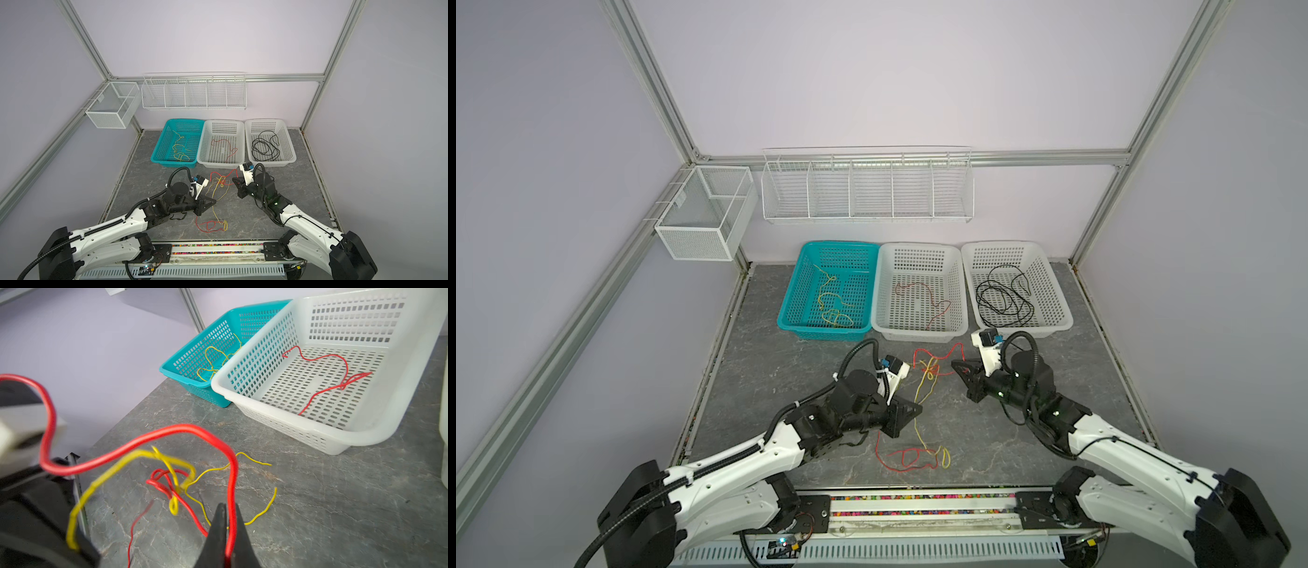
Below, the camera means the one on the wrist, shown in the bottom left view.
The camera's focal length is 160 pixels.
Question: Estimate the camera's range to pixel (88,425). Report lengths in cm. Number only.
Answer: 57.1

Question: How far does the camera sit from the white basket located at (340,435), in cm? Number only.
Answer: 15.8

Question: How much further away from here is pixel (101,509) than pixel (372,454), in cm? Number only.
Answer: 12.8

Question: I want to know how far pixel (364,489) is from the camera. Report lengths in cm. Number only.
Answer: 20.9

Question: Pixel (350,324) — depth, in cm? Number only.
Answer: 35.5

